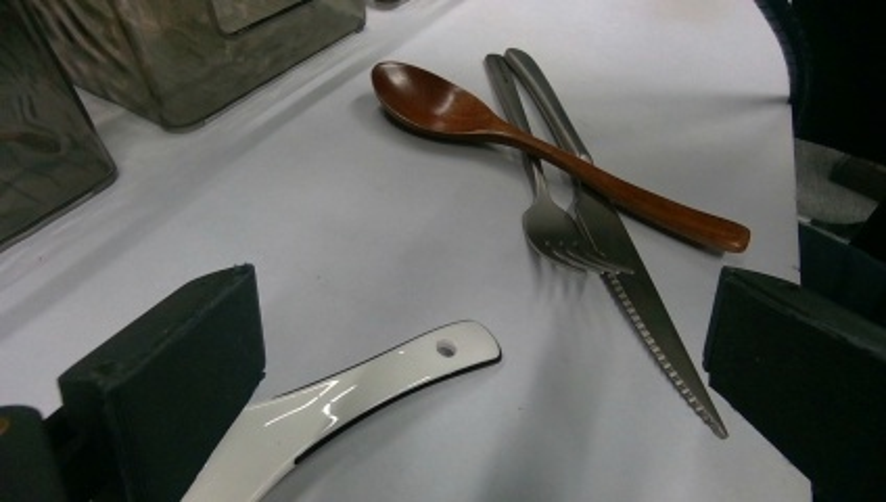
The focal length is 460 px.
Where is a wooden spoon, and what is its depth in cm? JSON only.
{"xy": [423, 99], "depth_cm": 21.8}
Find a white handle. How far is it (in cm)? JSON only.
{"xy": [281, 425], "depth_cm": 12.7}
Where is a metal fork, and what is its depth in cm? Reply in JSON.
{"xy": [558, 241], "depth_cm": 17.9}
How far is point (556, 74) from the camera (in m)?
0.28
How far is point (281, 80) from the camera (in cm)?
23.9
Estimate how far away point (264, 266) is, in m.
0.16
